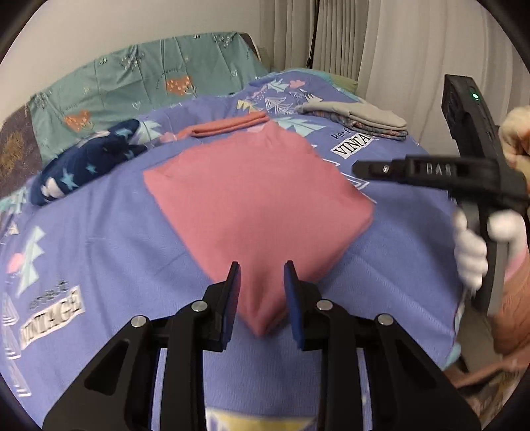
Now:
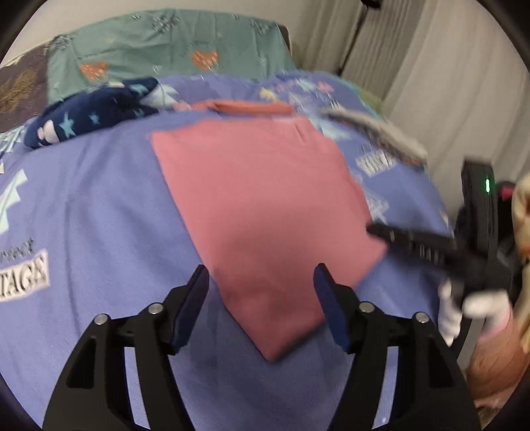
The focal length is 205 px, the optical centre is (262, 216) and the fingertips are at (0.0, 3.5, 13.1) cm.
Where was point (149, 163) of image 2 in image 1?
[146, 197]
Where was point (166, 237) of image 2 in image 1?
[171, 256]
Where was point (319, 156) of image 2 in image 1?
[293, 155]
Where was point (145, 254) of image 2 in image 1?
[158, 272]
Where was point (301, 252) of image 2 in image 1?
[285, 243]
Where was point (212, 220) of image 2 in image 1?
[203, 235]
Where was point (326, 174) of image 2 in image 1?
[302, 170]
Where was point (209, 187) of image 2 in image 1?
[197, 208]
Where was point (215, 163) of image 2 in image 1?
[200, 186]
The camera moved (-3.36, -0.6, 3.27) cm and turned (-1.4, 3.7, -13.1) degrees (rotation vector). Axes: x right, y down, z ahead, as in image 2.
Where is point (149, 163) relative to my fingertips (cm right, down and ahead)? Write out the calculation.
Match in image 1: (146, 197)
Lens distortion: too large to triangulate
Depth: about 21.1 cm
Right of the camera: about -13.5 cm
Down from the camera: about -6.3 cm
From the fingertips = (right, down, depth) - fingertips = (-13.5, -6.3, 21.1) - (0.0, 3.5, 13.1) = (-13.5, -9.8, 8.0) cm
Between the fingers? no
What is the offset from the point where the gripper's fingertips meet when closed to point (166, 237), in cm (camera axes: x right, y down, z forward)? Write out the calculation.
Match in image 1: (171, 256)
Lens distortion: too large to triangulate
Depth: about 15.1 cm
Right of the camera: about -7.7 cm
Down from the camera: about 1.7 cm
From the fingertips = (right, down, depth) - fingertips = (-7.7, 1.7, 15.1) - (0.0, 3.5, 13.1) = (-7.7, -1.8, 2.0) cm
Between the fingers? no
